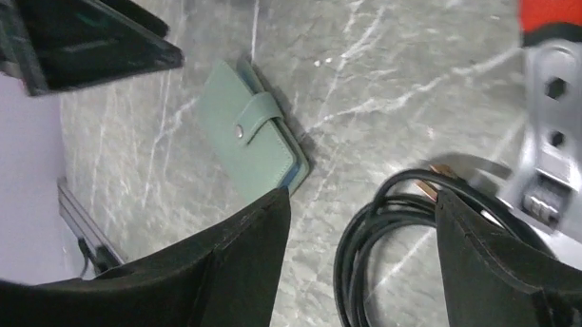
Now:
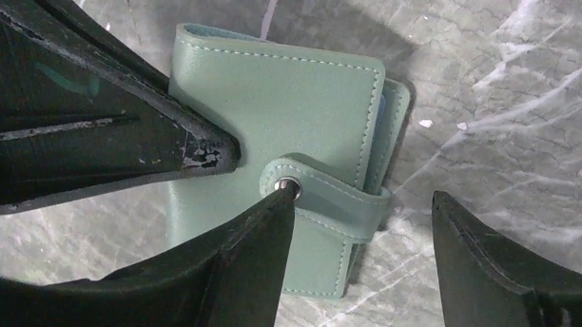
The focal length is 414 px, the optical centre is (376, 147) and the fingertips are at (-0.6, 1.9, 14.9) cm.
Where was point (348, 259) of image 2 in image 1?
[303, 159]
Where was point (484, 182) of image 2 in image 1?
[359, 84]
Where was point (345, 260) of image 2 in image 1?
[302, 161]
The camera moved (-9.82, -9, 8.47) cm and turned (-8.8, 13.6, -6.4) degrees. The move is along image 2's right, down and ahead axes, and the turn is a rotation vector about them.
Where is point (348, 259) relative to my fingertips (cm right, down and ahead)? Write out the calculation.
In image 1: (303, 159)
Lens distortion: small
Corrected for the turn = (303, 159) rotated by (8.8, -13.6, 6.4) degrees = (197, 79)
Disparity in y = 79 − 259 = -180 px
Pixels from centre = 79 − 147 = -68 px
Depth = (focal length × move down − pixels from centre × move ahead) ÷ disparity = (414 × (-9) − (-68) × 8.47) ÷ (-180) = (-3726 − (-575.96)) ÷ (-180) = -3150.04 ÷ (-180) = 17.5 cm
Right of the camera = (x − centre x) × depth ÷ focal length = (348 − 376) × 17.5 ÷ 414 = -1.2 cm
Down from the camera = (y − centre y) × depth ÷ focal length = (259 − 147) × 17.5 ÷ 414 = 4.7 cm
From the fingertips = (right, down, depth) − fingertips = (-1.2, 4.7, 17.5) − (-0.6, 1.9, 14.9) = (-0.6, 2.8, 2.6) cm
Between the fingers? no
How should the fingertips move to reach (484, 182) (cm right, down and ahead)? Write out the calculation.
In image 1: (359, 84)
Lens distortion: small
Corrected for the turn = (359, 84) rotated by (8.8, -13.6, 6.4) degrees = (267, 6)
Disparity in x = 267 − 484 = -217 px
Pixels from centre = 267 − 376 = -109 px
Depth = (focal length × move right − pixels from centre × move ahead) ÷ disparity = (414 × (-9.82) − (-109) × 8.47) ÷ (-217) = (-4065.48 − (-923.23)) ÷ (-217) = -3142.25 ÷ (-217) = 14.5 cm
Right of the camera = (x − centre x) × depth ÷ focal length = (484 − 376) × 14.5 ÷ 414 = 3.8 cm
Down from the camera = (y − centre y) × depth ÷ focal length = (182 − 147) × 14.5 ÷ 414 = 1.2 cm
From the fingertips = (right, down, depth) − fingertips = (3.8, 1.2, 14.5) − (-0.6, 1.9, 14.9) = (4.4, -0.7, -0.4) cm
Between the fingers? maybe
